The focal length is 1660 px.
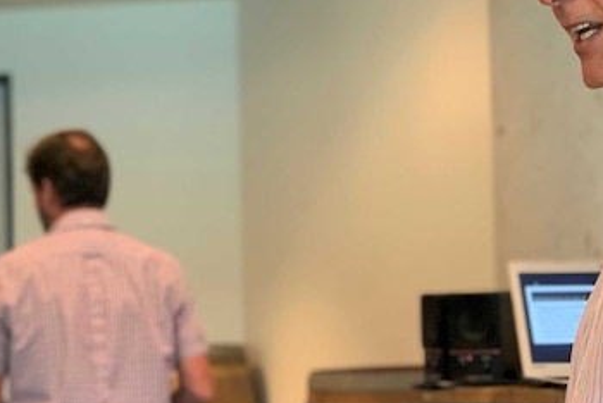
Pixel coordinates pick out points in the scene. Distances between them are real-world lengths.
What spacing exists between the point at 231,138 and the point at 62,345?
359cm

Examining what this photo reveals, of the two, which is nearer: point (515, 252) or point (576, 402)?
point (576, 402)

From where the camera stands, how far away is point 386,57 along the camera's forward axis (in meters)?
5.61

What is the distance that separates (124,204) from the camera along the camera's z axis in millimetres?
7233

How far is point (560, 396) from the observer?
282 centimetres

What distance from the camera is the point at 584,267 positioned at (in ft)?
10.4

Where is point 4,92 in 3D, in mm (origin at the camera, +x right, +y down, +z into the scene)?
(-1344, -496, 7436)

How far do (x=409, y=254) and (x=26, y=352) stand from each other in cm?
207

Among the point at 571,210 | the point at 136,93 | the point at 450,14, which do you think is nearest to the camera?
the point at 571,210

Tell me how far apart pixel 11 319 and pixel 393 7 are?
7.44 feet

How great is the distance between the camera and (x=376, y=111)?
5715 mm

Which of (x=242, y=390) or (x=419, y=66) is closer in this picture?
(x=419, y=66)

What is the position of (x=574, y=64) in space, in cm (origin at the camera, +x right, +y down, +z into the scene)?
(56, -28, 346)

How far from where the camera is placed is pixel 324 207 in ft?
20.3

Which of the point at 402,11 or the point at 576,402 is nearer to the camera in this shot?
the point at 576,402

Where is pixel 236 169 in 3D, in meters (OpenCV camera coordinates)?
(-0.28, -0.14, 7.20)

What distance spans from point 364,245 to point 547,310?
8.77ft

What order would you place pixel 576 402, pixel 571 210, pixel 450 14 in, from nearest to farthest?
1. pixel 576 402
2. pixel 571 210
3. pixel 450 14

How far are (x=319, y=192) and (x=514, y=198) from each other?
99.7 inches

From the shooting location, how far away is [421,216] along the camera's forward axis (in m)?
5.43

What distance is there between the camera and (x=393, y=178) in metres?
5.61

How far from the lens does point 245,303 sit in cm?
712

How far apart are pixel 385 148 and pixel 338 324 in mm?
764
